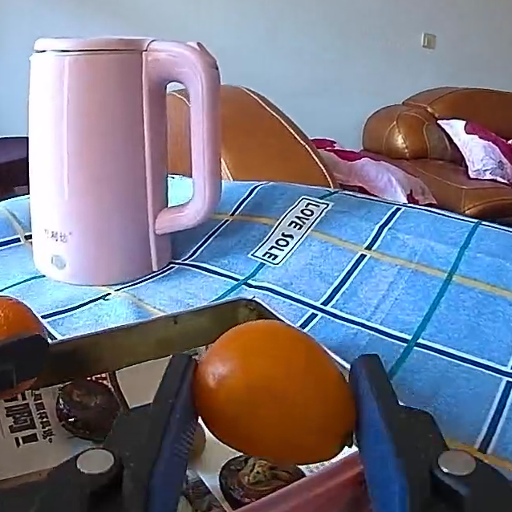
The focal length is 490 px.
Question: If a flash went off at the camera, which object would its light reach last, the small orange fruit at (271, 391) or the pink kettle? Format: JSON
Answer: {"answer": "the pink kettle"}

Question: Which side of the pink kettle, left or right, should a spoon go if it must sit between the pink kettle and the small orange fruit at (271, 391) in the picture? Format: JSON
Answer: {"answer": "right"}

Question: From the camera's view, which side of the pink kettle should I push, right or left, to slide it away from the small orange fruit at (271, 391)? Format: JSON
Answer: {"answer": "right"}

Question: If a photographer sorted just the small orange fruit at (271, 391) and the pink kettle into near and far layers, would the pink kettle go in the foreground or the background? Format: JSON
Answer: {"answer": "the background"}

